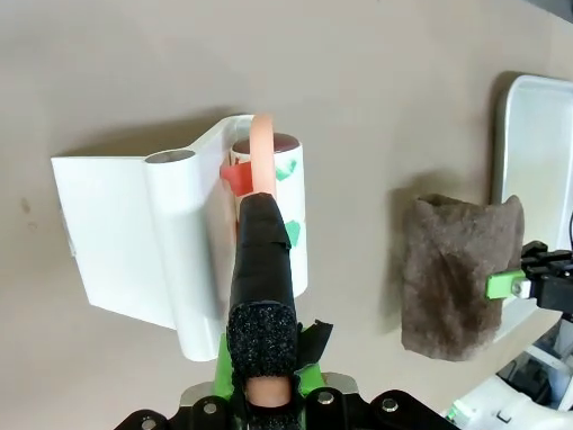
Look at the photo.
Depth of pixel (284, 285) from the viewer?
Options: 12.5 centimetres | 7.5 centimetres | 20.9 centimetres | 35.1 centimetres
12.5 centimetres
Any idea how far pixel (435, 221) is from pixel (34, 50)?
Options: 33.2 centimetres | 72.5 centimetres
33.2 centimetres
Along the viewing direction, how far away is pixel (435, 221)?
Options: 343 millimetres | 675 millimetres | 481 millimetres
343 millimetres
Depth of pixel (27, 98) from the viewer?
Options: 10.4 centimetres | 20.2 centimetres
20.2 centimetres
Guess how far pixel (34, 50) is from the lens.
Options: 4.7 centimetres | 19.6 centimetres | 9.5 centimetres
19.6 centimetres
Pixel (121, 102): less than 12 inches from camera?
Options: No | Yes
Yes
